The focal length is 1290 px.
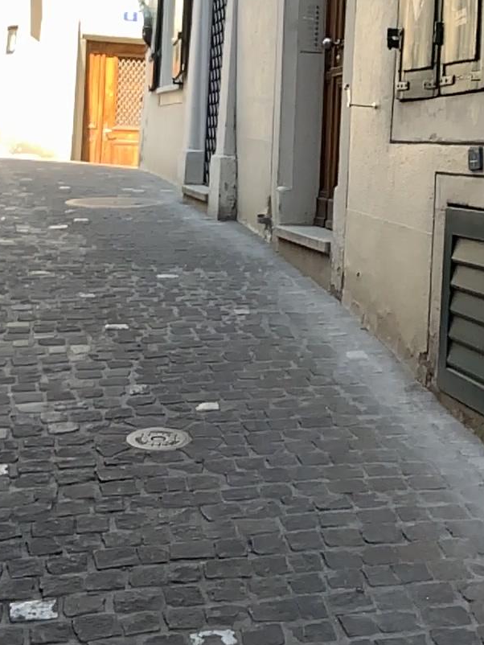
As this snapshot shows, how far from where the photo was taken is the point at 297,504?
11.5ft

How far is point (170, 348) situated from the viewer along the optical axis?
489 centimetres

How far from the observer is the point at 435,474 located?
3695 mm

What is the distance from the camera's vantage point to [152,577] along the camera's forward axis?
10.1 feet

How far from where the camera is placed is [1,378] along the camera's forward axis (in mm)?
4509

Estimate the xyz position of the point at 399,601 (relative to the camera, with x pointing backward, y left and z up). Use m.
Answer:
(-2.97, -0.36, -0.62)

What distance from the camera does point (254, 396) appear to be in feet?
14.3

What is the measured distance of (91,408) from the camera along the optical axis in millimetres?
4230

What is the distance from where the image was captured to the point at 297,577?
3.09m

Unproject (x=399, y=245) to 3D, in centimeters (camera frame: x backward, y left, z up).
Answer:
(-487, -59, 29)

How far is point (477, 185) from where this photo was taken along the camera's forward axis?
158 inches
